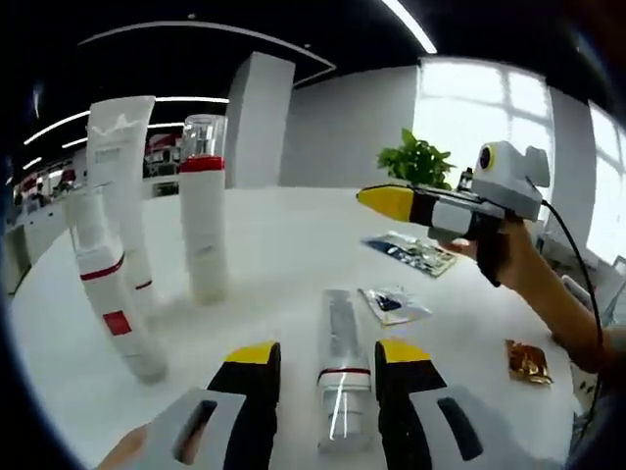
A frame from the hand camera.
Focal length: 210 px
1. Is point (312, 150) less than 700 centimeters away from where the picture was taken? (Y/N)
Y.
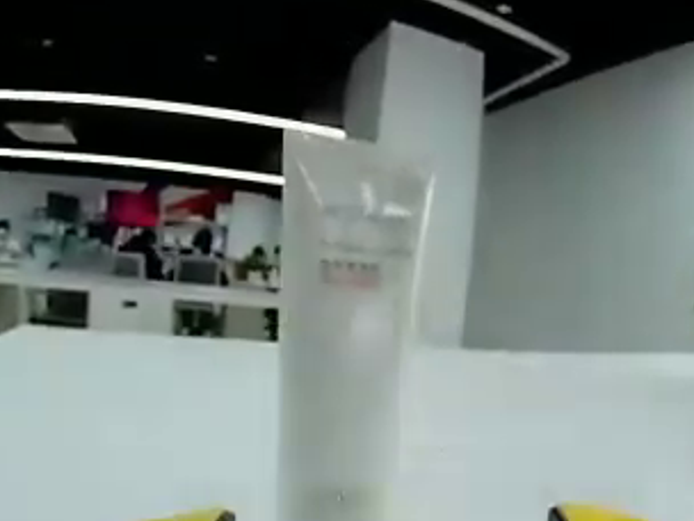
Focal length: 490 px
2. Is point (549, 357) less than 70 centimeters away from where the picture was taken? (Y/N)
N.
